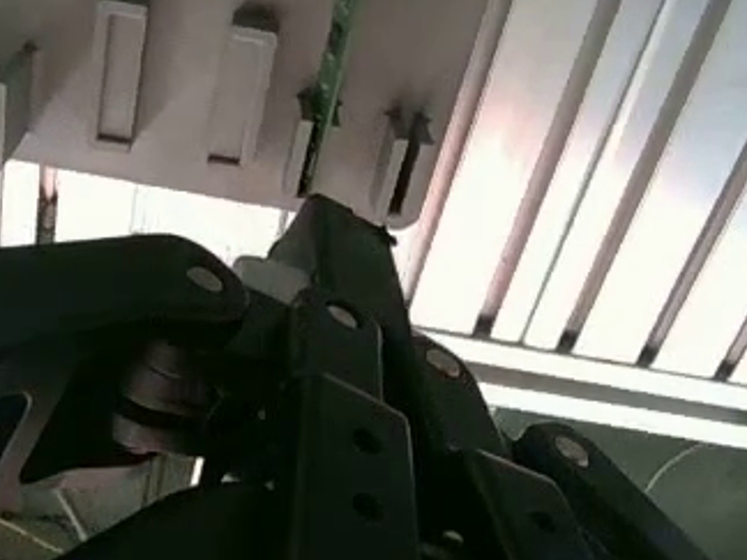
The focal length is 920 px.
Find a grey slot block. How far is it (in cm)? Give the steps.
Position in the image: (245, 72)
Endpoints: (227, 165), (256, 16)
Span in pixels = √((256 − 227)² + (165 − 16)²) = 152 px
Real span ≈ 5.7 cm
Distance from the camera = focal length × real span ÷ span in pixels = 920 × 5.7 ÷ 152 = 34.5 cm
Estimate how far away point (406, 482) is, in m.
0.092
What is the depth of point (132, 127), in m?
0.349
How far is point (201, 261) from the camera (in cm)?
12.0
